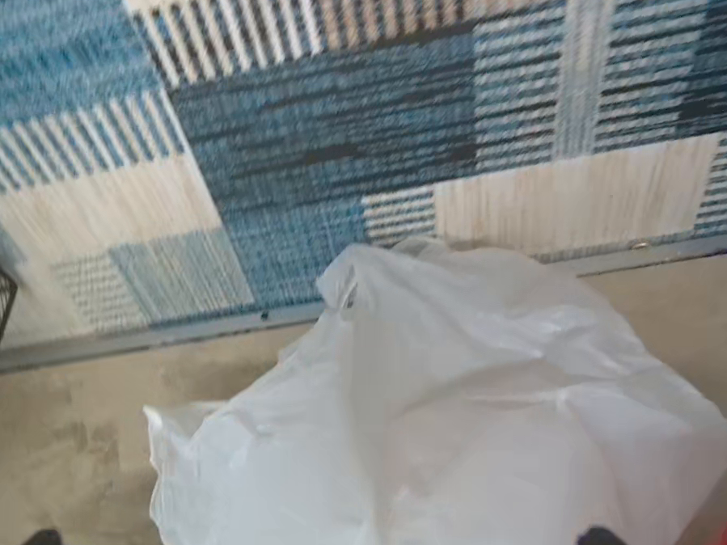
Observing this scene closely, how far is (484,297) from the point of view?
1.452 ft

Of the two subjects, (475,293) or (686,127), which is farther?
(686,127)

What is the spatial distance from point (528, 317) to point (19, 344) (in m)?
0.589

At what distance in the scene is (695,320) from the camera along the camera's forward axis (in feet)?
1.712

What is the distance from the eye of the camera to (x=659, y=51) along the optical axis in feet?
1.523

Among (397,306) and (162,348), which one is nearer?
(397,306)

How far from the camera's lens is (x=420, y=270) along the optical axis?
18.68 inches

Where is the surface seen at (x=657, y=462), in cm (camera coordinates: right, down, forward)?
(17.5, 10.6, 34.6)

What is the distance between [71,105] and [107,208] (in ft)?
0.349

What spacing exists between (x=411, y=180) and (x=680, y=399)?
0.907 feet

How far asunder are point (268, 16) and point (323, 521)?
0.332 meters

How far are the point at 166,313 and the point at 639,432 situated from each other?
488 mm

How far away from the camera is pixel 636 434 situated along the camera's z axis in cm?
34.7

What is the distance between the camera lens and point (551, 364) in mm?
390

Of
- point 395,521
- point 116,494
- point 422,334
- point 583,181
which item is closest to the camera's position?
point 395,521

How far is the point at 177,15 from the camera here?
0.401m

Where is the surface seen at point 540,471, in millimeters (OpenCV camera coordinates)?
(93, 99, 302)

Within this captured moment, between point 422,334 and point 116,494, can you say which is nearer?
point 422,334

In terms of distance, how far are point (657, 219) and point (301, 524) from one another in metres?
0.490

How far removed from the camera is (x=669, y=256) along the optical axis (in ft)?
1.921

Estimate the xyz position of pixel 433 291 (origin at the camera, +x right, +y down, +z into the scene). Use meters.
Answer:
(0.056, 0.014, 0.457)

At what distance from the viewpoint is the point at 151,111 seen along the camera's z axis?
45.4cm

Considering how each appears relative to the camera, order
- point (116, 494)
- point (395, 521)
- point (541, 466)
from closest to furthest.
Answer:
point (395, 521) → point (541, 466) → point (116, 494)
